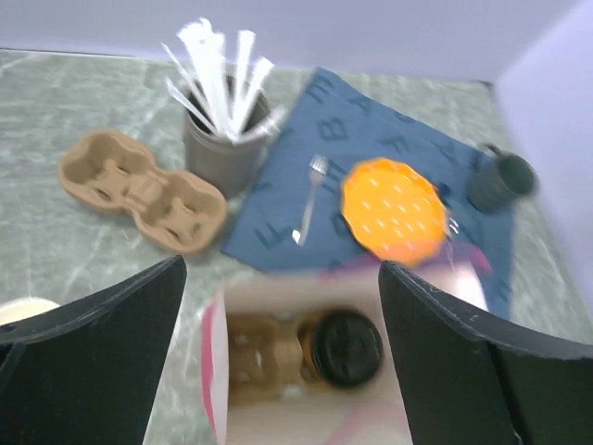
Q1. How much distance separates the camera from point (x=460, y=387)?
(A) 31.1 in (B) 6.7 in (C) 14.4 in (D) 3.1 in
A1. D

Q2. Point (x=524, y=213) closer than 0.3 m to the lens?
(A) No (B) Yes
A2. A

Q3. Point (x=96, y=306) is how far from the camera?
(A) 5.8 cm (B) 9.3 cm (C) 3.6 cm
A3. B

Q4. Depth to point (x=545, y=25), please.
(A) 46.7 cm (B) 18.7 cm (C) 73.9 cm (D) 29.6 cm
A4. C

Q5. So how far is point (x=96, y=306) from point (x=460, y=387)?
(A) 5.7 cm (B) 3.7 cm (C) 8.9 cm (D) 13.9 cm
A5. C

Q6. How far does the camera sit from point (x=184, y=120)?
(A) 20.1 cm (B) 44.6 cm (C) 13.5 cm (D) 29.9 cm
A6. B

